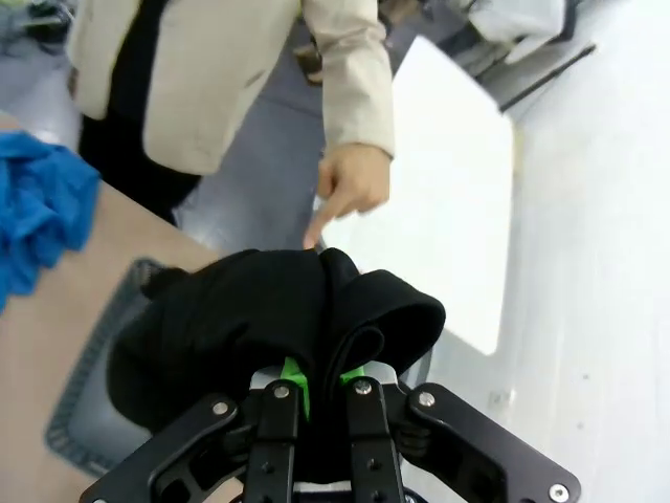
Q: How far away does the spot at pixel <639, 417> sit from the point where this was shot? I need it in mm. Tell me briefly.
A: From the viewpoint of this photo, the spot at pixel <639, 417> is 851 mm away.
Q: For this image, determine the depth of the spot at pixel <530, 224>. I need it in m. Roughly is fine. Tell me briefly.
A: Seen from the camera, the spot at pixel <530, 224> lies at a depth of 1.82 m.
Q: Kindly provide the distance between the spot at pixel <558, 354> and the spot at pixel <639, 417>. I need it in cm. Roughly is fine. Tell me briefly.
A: Going straight from the spot at pixel <558, 354> to the spot at pixel <639, 417> covers 46 cm.
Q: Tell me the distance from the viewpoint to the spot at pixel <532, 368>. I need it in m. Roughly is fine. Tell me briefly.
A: In this image, the depth of the spot at pixel <532, 368> is roughly 1.35 m.
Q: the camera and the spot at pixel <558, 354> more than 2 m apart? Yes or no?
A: no
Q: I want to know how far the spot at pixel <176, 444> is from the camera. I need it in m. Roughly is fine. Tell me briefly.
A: The distance between the lens and the spot at pixel <176, 444> is 0.08 m.
